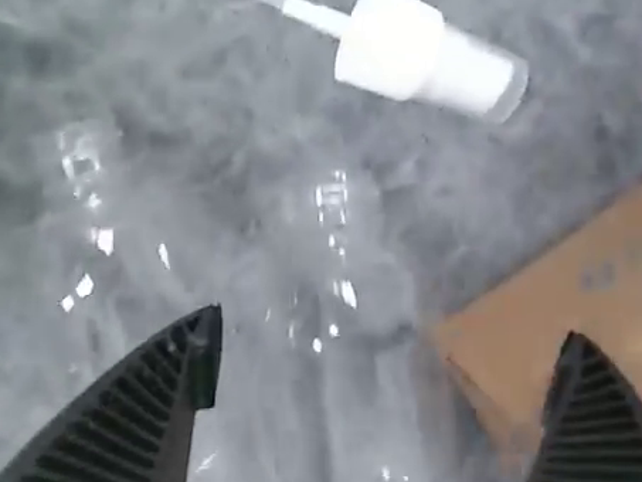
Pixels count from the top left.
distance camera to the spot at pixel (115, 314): 165mm
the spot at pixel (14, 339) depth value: 162mm
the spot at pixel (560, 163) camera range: 175mm
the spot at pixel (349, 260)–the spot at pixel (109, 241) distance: 63mm
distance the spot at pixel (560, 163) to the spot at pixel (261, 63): 85mm
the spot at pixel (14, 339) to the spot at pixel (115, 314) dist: 26mm
